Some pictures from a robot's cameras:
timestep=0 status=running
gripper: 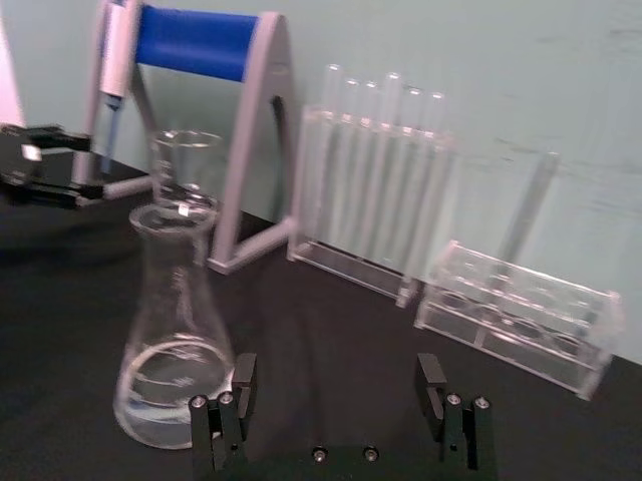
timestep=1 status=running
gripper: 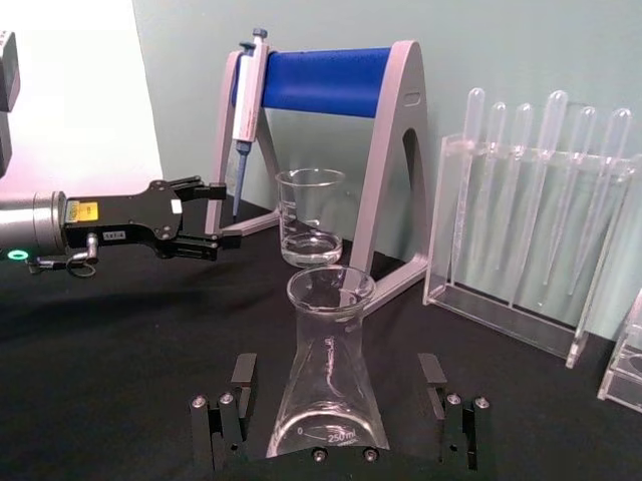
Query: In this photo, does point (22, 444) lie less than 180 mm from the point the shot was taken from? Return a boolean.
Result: false
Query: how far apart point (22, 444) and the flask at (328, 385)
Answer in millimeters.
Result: 244
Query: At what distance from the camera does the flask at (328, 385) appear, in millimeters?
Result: 201
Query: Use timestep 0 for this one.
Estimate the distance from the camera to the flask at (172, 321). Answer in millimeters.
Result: 229
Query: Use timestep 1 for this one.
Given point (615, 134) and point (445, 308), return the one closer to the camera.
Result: point (615, 134)
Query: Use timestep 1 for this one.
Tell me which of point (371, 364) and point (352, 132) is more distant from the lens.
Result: point (352, 132)
